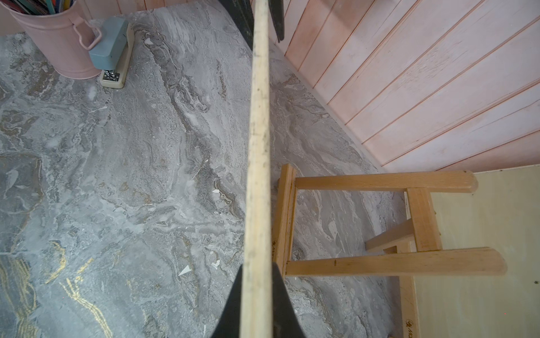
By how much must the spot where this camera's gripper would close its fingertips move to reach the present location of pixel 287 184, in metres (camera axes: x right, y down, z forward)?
(0.052, -0.021, 0.254)

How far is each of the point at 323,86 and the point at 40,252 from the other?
67.1 centimetres

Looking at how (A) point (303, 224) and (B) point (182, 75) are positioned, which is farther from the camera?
(B) point (182, 75)

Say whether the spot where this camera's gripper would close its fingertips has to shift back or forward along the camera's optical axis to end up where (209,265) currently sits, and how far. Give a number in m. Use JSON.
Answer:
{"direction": "forward", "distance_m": 0.222}

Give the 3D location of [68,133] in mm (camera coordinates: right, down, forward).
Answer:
(-341, -55, 338)

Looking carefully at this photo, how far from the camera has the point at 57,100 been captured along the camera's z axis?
355 mm

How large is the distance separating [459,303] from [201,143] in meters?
0.511

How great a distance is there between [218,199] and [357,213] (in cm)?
31.2

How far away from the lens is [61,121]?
0.343 meters

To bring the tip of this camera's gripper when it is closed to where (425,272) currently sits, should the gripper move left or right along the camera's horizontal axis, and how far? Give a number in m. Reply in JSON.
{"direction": "right", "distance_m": 0.165}

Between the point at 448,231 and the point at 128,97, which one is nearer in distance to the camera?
the point at 448,231

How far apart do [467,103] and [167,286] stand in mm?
609

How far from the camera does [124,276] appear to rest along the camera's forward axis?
284 mm

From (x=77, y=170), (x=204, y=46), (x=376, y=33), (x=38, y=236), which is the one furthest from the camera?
(x=204, y=46)

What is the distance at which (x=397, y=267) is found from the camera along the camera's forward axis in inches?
7.71

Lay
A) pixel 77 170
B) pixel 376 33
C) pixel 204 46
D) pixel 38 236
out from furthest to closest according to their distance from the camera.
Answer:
pixel 204 46 > pixel 376 33 > pixel 77 170 > pixel 38 236

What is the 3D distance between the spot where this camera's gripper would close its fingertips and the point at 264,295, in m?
0.033

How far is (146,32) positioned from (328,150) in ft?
1.749

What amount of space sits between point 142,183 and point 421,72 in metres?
0.580

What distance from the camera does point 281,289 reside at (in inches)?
2.92

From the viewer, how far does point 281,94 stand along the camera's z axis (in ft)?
1.680

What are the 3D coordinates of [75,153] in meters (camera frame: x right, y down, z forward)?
(-0.319, -0.021, 0.329)

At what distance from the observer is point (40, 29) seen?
29.5 centimetres

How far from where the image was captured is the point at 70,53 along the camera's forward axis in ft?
1.108

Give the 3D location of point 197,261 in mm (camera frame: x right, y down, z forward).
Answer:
(-103, 147, 315)

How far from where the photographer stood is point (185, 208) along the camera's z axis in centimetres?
34.2

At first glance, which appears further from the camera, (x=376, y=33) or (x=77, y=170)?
(x=376, y=33)
